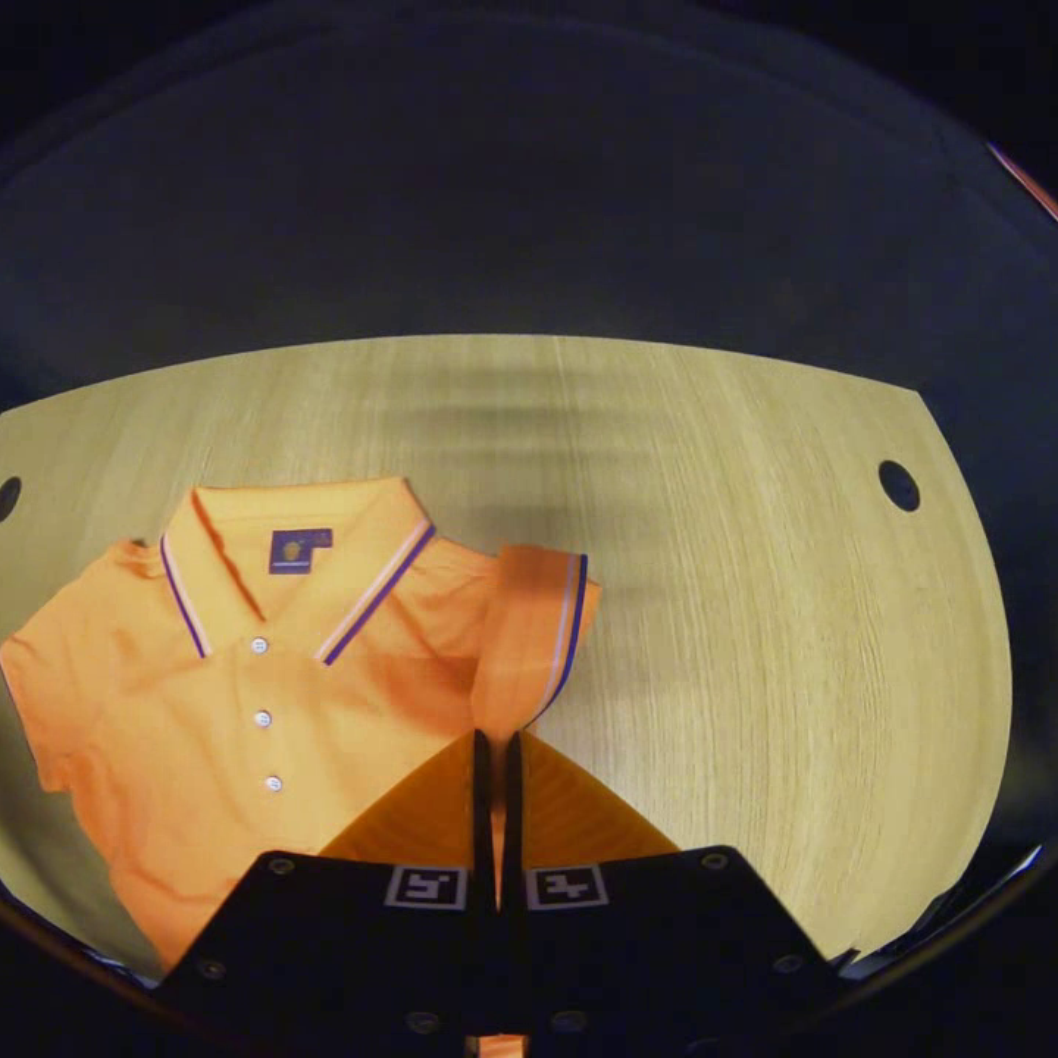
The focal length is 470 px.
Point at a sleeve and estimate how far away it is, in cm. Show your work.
Pixel: (540, 612)
Endpoints: (480, 635), (576, 658)
Size in the image = √((576 - 480)² + (658 - 635)²) = 99 px
True size ≈ 3.4 cm
Distance = focal length · true size / size in the image = 470 · 3.4 / 99 = 16.1 cm
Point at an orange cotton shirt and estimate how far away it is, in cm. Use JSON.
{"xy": [240, 673], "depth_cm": 23.9}
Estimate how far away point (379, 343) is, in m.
0.358
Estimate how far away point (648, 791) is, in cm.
22.4
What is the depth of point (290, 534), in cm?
28.1
